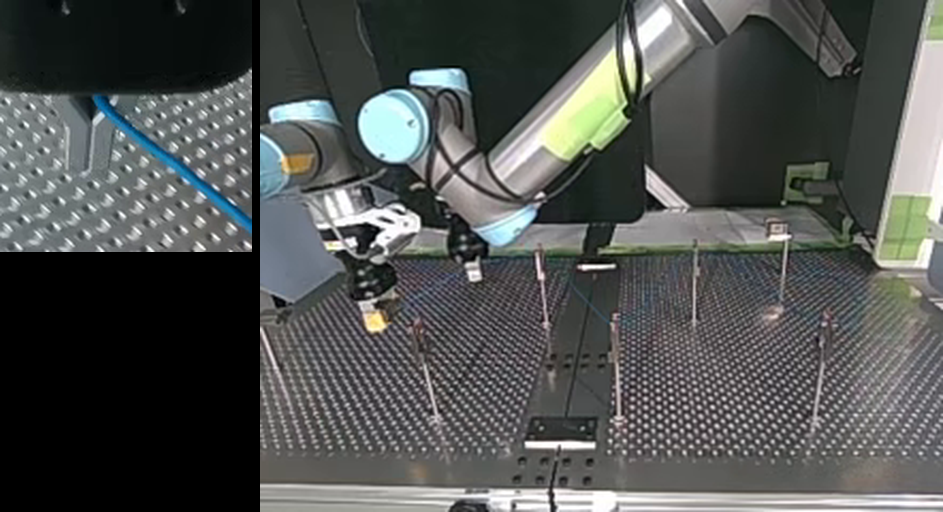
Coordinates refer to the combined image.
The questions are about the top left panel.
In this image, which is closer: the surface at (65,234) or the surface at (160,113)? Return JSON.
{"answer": "surface at (65,234)"}

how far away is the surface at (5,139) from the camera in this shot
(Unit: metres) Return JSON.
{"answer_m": 0.38}

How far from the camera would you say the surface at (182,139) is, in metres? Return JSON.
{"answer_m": 0.41}

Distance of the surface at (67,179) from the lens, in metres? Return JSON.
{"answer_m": 0.36}

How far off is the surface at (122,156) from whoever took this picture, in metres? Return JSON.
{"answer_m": 0.38}

